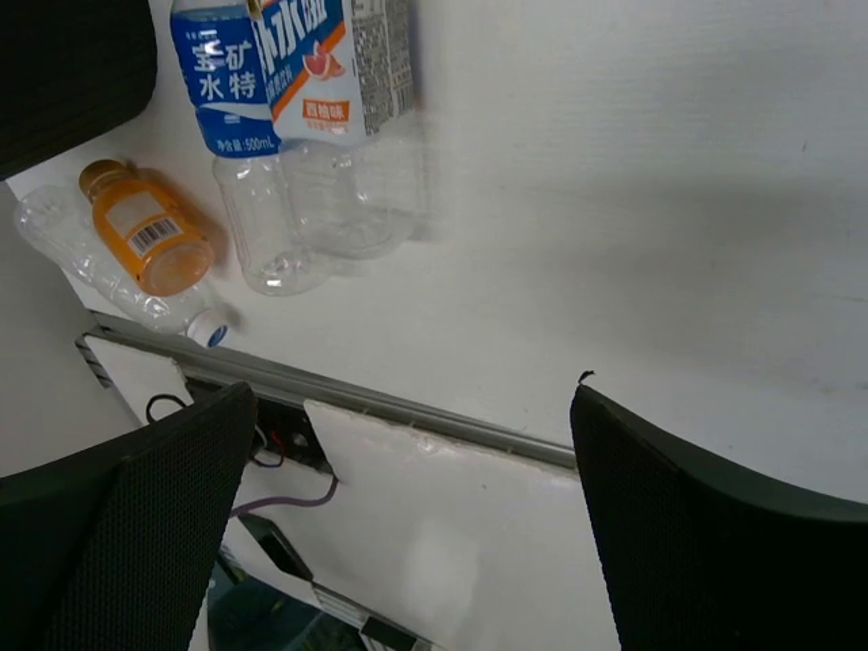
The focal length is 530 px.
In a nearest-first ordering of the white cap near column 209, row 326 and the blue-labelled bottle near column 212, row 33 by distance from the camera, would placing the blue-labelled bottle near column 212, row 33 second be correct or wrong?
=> wrong
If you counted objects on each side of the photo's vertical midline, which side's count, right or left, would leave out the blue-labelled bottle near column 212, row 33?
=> right
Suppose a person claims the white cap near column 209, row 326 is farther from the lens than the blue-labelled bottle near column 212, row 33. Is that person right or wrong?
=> right
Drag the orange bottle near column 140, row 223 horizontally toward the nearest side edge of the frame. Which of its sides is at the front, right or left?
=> left
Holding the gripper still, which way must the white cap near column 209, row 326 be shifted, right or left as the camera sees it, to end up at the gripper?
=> right
